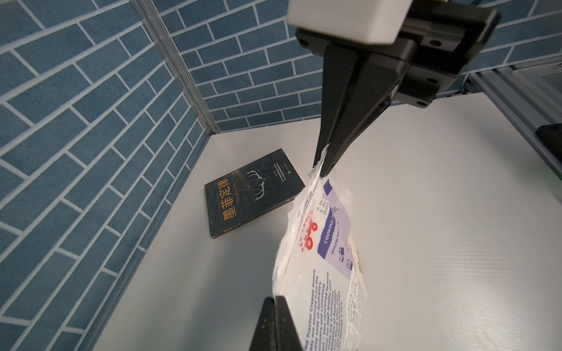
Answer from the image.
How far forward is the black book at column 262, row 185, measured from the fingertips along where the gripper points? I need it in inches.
12
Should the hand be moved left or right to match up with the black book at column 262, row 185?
left
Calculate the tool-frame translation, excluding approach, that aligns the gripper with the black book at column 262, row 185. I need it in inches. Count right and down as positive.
[-1, 4]
